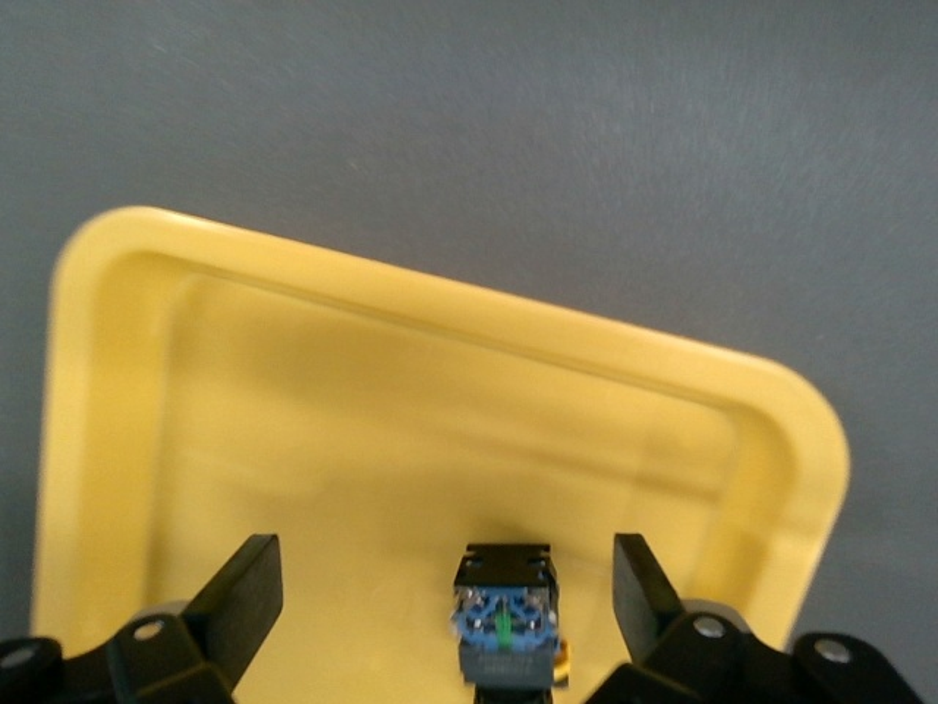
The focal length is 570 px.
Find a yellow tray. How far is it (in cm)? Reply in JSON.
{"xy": [386, 417], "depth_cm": 21.6}
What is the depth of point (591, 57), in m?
0.184
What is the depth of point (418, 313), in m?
0.184
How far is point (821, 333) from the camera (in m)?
0.188
